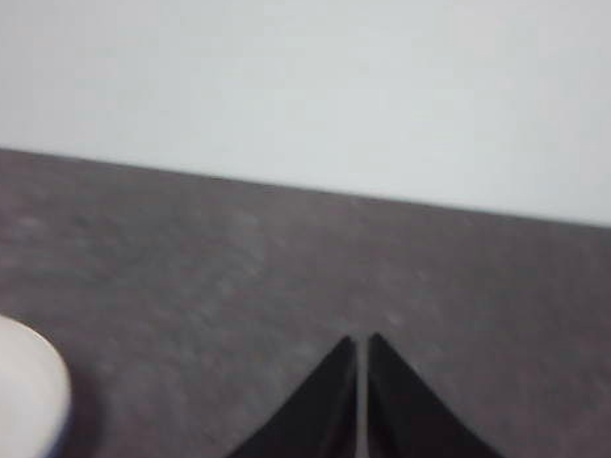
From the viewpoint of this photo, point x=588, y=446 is 38 cm away.
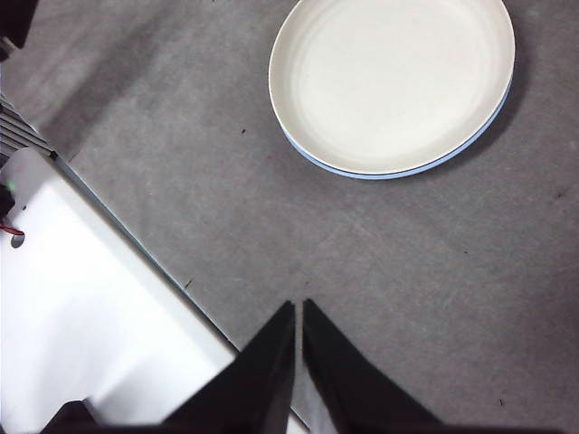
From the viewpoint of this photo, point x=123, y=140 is 45 cm away.
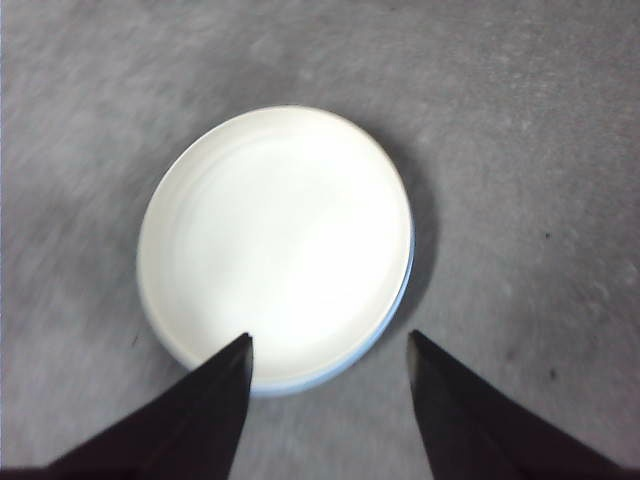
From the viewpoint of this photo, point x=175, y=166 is 36 cm away.
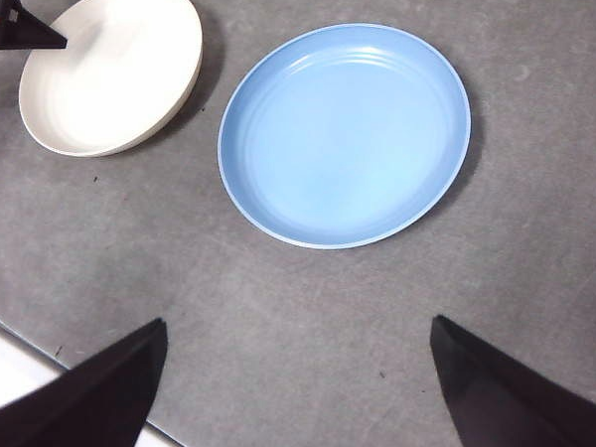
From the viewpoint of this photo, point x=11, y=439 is 7 cm away.
